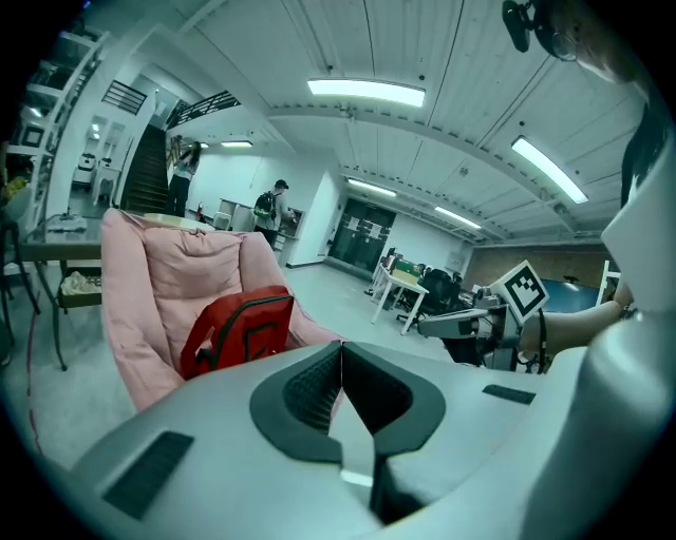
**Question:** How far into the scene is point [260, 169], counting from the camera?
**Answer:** Point [260, 169] sits 353 centimeters from the camera.

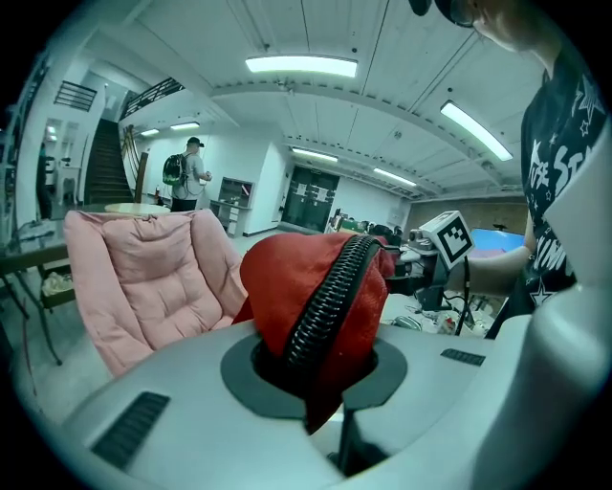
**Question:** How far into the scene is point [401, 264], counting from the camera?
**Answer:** Point [401, 264] sits 20 centimeters from the camera.

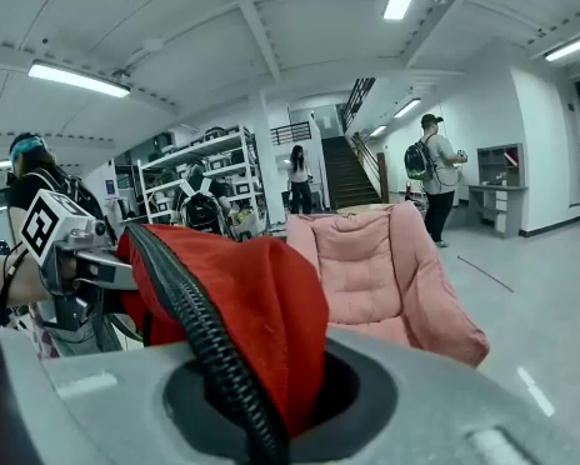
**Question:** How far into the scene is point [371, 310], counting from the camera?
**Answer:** Point [371, 310] sits 76 centimeters from the camera.

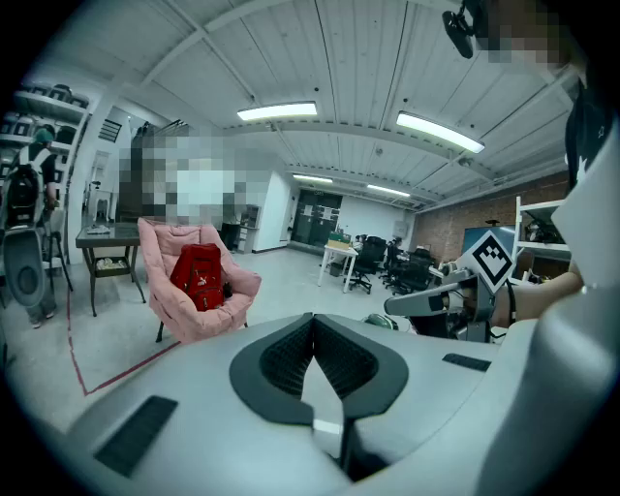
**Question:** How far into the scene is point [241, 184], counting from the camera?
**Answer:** Point [241, 184] sits 397 centimeters from the camera.

